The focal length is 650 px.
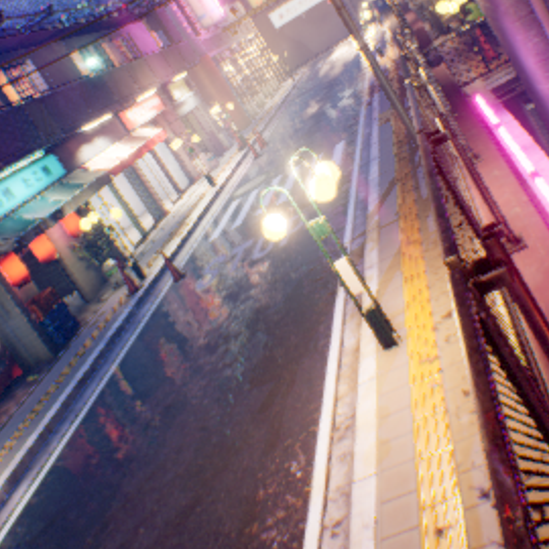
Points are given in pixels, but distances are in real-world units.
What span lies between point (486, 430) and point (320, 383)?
6175mm

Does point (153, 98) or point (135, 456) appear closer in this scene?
point (135, 456)

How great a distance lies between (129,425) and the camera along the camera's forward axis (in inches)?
408

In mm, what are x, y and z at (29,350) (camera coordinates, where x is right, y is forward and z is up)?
(-5608, 15664, -1593)

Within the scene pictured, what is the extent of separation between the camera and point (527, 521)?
68.1 inches

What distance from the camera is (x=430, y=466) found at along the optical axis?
5611mm

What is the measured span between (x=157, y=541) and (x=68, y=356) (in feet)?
26.8

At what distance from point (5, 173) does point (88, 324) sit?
412 centimetres

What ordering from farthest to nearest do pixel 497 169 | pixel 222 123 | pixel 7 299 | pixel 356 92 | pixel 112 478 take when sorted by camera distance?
pixel 222 123 → pixel 356 92 → pixel 7 299 → pixel 112 478 → pixel 497 169

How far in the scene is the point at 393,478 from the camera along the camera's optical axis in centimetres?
577

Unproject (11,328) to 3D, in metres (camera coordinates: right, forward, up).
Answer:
(-5.99, 15.47, -1.08)

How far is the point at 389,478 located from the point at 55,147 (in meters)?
15.7

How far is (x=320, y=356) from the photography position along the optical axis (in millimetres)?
8700

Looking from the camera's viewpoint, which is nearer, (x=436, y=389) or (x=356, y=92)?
(x=436, y=389)

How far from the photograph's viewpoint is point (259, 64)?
4459 centimetres

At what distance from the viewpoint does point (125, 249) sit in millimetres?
16873

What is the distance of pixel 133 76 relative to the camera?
22.4 metres

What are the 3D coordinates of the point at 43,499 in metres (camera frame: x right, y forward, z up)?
(-3.21, 9.96, -3.00)

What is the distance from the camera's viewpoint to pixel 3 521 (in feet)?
33.1

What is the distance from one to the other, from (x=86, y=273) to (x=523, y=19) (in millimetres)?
13453

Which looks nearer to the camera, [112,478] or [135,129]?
[112,478]

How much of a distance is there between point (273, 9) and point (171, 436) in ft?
172

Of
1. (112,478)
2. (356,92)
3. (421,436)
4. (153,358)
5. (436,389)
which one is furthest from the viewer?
(356,92)
